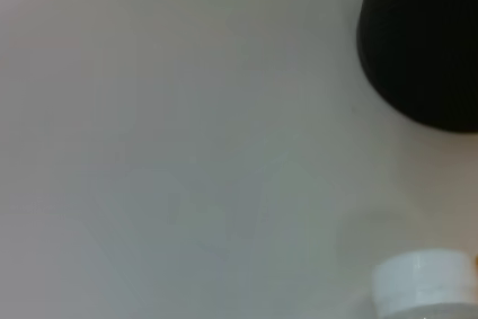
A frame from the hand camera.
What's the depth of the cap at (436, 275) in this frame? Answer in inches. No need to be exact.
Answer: Around 8 inches.
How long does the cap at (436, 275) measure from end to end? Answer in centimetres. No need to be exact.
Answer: Around 3 centimetres.
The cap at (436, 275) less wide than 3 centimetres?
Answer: Yes.
